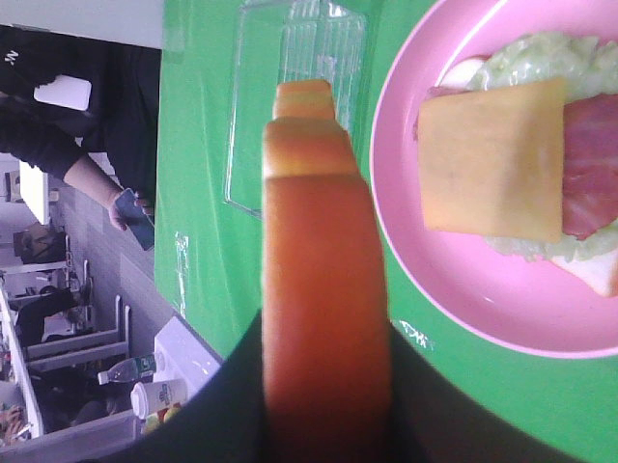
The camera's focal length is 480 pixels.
Q: Between the spot at pixel (331,196) and the spot at pixel (152,170), which is at greater depth?
A: the spot at pixel (152,170)
Q: Relative to the camera, is the spot at pixel (128,27) nearer than the spot at pixel (50,332)? Reply YES or NO.
A: YES
Q: From the camera's point of view, which is nearer: the spot at pixel (295,160) or the spot at pixel (448,49)?
A: the spot at pixel (295,160)
Q: depth of the spot at pixel (88,24)
[inches] A rough figure will do.
A: 26 inches
Q: Any idea how far the spot at pixel (152,170) is from the spot at pixel (331,196)? [inches] A rough figure will do.
A: 46 inches
Q: What's the 3D distance the spot at pixel (50,332) to the spot at pixel (88,24)? [inches] A rough figure will do.
A: 130 inches
Q: distance from the spot at pixel (295,160) to the spot at pixel (448,49)? [inches] A rough figure will do.
A: 10 inches
